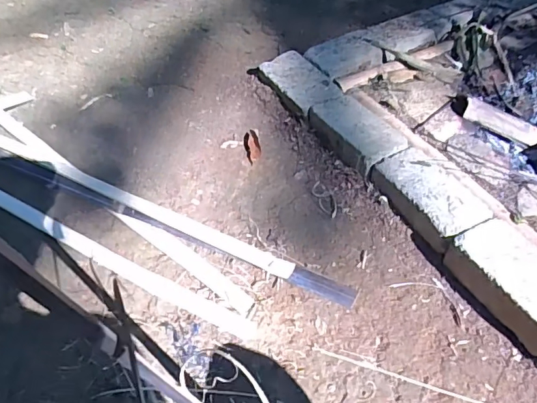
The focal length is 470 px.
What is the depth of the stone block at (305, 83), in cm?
110.3
